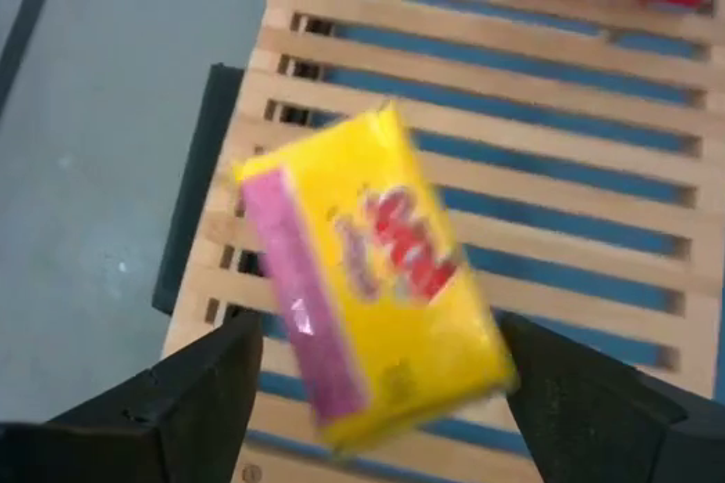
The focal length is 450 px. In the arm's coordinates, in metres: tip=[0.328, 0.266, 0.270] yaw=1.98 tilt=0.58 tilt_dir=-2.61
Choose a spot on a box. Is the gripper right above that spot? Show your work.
Box: at (370, 277)
Spot straight below the gripper: (380, 331)
Offset right in the image: about -0.002 m
Offset up in the image: about 0.010 m
Image right, in the arm's axes = (cos(yaw), sin(yaw)) = (cos(1.98), sin(1.98)) = (-0.398, 0.917)
Image up, in the arm's axes = (-sin(yaw), cos(yaw)) = (-0.917, -0.398)
Move = offset right * image right + offset up * image up = -0.002 * (-0.398, 0.917) + 0.010 * (-0.917, -0.398) = (-0.008, -0.006) m
New position = tip + move = (0.328, 0.266) + (-0.008, -0.006) = (0.320, 0.260) m
Length of the move = sqrt((-0.008)^2 + (-0.006)^2) = 0.010 m
Lined up (within 0.02 m)? 0.010 < 0.02, so yes
